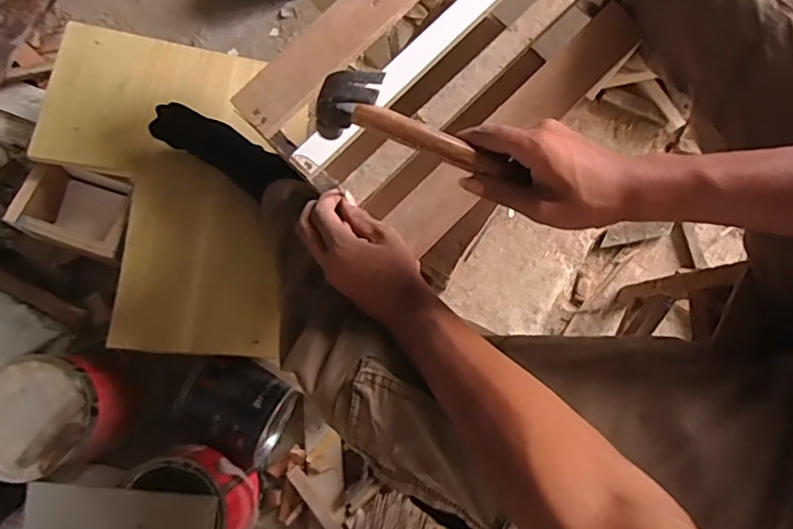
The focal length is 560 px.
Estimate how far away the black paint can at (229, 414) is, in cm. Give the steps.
Edges: (178, 393), (284, 453)
Actual span ≈ 17.3 cm
Span in pixels = √((284 - 178)² + (453 - 393)²) = 122 px
Depth = focal length · actual span / span in pixels = 560 · 17.3 / 122 = 79.4 cm
